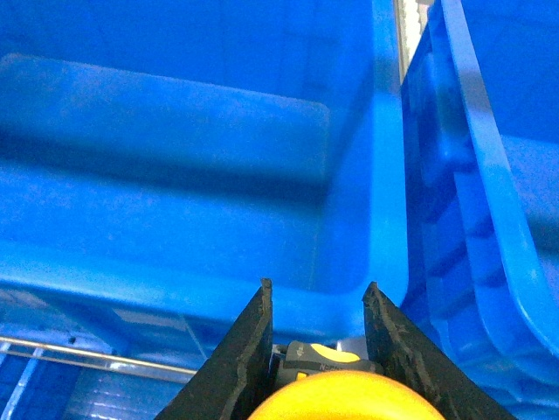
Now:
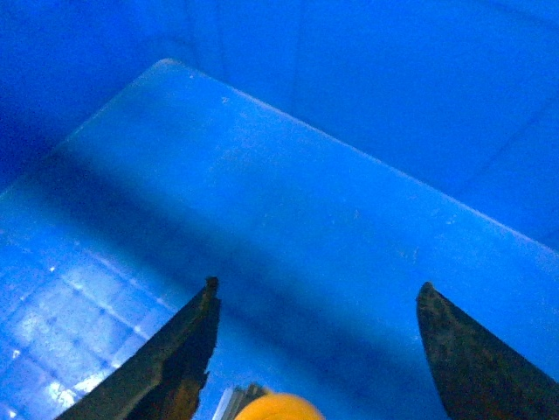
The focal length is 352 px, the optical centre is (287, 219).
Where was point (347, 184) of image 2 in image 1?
[157, 95]
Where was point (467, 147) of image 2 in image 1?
[207, 49]
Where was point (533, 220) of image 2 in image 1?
[262, 83]
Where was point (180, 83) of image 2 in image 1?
[26, 66]
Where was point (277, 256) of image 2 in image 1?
[121, 140]
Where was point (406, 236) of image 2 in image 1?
[198, 112]
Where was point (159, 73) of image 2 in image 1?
[7, 62]
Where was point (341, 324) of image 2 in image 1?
[168, 160]
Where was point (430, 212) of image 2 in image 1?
[210, 97]
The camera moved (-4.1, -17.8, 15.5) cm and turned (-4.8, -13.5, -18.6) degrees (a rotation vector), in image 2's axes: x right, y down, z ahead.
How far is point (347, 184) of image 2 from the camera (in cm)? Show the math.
In image 1: (157, 95)
Lens distortion: small
Corrected for the turn = (157, 95) rotated by (4.8, 13.5, 18.6) degrees = (291, 45)
Shift in y = 45 - 184 = -139 px
Pixels from centre = 45 - 219 = -174 px
Depth = (focal length * move down - pixels from centre * move ahead) / shift = (352 * (-17.8) - (-174) * 15.5) / (-139) = (-6265.6 - (-2697)) / (-139) = -3568.6 / (-139) = 25.7 cm
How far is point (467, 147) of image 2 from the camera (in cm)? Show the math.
In image 1: (207, 49)
Lens distortion: small
Corrected for the turn = (207, 49) rotated by (4.8, 13.5, 18.6) degrees = (353, 9)
Shift in y = 9 - 147 = -138 px
Pixels from centre = 9 - 219 = -210 px
Depth = (focal length * move down - pixels from centre * move ahead) / shift = (352 * (-17.8) - (-210) * 15.5) / (-138) = (-6265.6 - (-3255)) / (-138) = -3010.6 / (-138) = 21.8 cm
